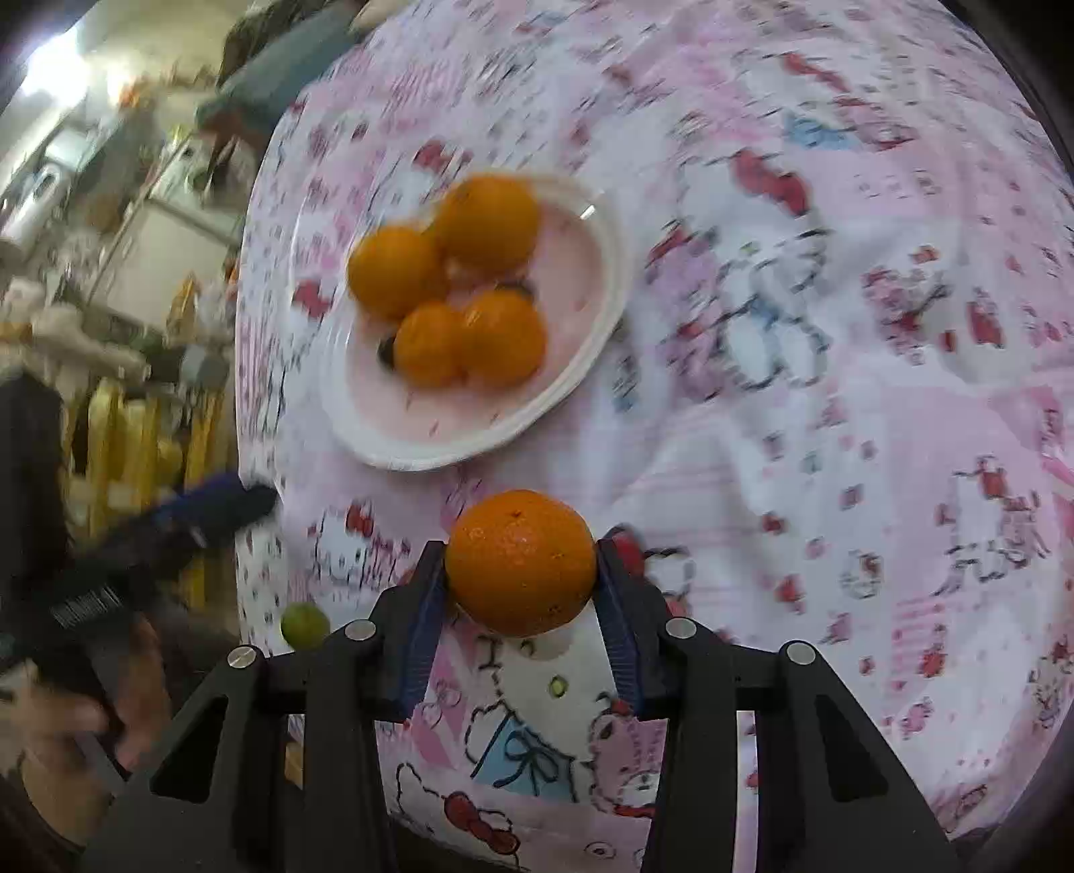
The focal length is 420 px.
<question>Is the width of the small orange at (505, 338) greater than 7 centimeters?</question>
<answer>No</answer>
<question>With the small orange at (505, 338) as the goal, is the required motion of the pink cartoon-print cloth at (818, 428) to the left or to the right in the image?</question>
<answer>Left</answer>
